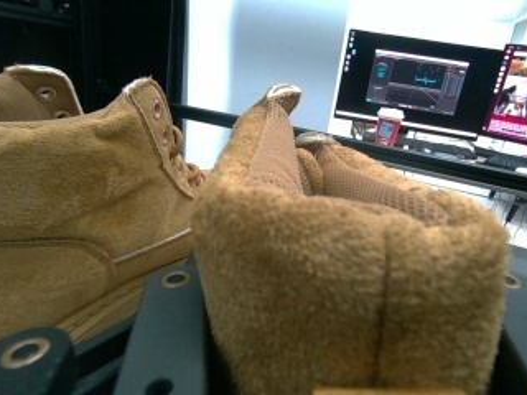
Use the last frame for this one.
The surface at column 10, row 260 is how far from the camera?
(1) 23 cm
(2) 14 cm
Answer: 2
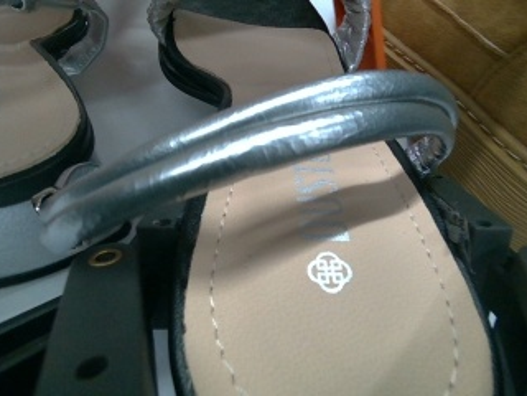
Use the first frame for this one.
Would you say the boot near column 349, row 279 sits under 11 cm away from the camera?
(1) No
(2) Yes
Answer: 2
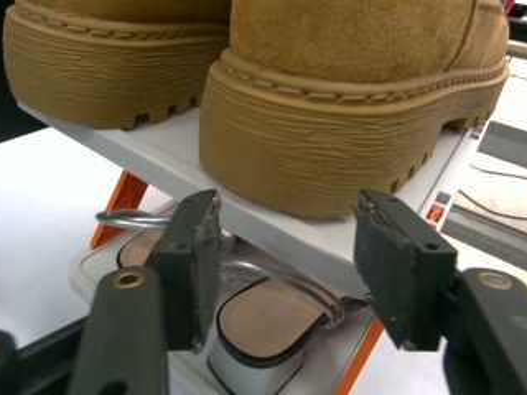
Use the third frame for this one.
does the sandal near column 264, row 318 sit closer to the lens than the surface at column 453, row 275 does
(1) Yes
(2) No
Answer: 2
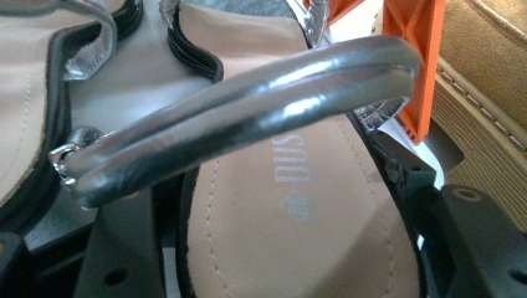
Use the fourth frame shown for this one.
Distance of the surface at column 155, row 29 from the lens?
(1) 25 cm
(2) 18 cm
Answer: 2
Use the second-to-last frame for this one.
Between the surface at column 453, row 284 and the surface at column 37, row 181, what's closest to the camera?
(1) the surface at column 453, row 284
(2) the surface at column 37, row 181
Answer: 1
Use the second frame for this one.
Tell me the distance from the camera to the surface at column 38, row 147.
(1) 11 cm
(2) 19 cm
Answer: 1
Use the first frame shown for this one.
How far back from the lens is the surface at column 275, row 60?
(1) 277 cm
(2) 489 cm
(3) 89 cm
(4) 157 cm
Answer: 4
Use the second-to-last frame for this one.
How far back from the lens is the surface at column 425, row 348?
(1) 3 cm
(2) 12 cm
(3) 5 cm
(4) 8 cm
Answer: 4
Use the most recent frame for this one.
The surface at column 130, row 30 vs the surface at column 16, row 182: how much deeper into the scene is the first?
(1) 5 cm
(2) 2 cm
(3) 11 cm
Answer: 3
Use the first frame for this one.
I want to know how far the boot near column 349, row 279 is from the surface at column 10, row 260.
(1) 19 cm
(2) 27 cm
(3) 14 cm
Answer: 3
